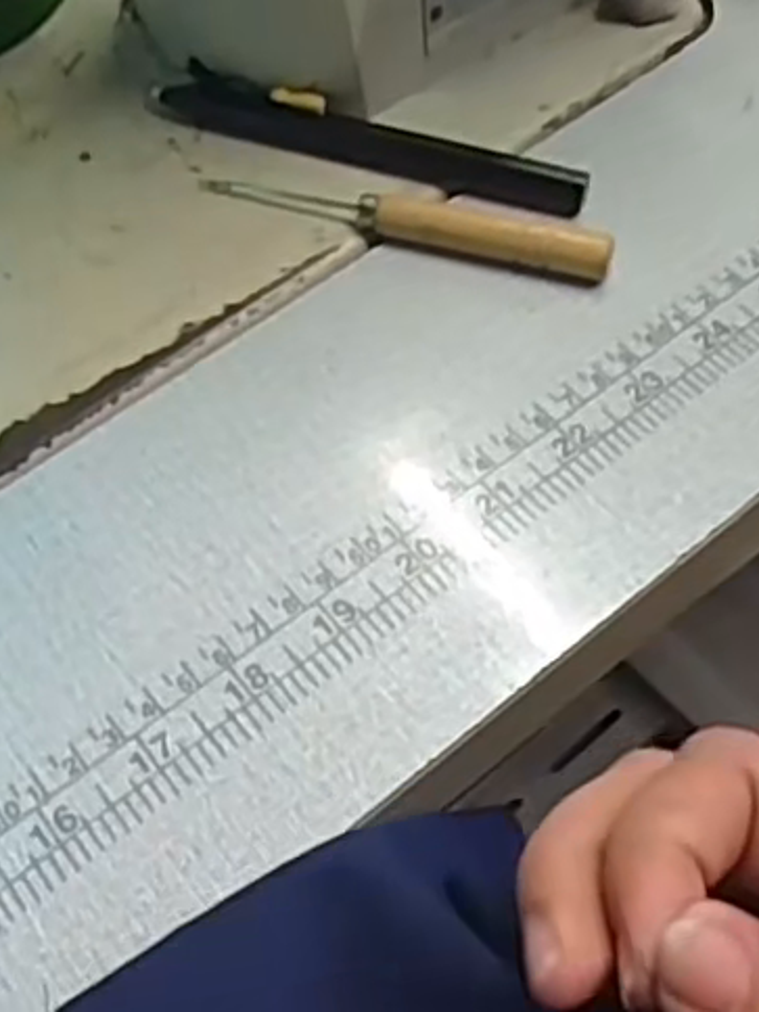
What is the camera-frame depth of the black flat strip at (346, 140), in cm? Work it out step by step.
Opposite edges: (165, 87), (583, 204)
Real size across the line of sight ≈ 12.8 cm
Size in the image = √((583 − 165)² + (204 − 87)²) = 434 px
Focal length ≈ 1200 px
Distance = focal length × real size / size in the image = 1200 × 12.8 / 434 = 35.4 cm
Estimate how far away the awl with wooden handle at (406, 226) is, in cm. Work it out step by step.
Opposite edges: (204, 180), (611, 265)
Real size across the line of sight ≈ 11.7 cm
Size in the image = √((611 − 204)² + (265 − 180)²) = 416 px
Distance = focal length × real size / size in the image = 1200 × 11.7 / 416 = 33.8 cm
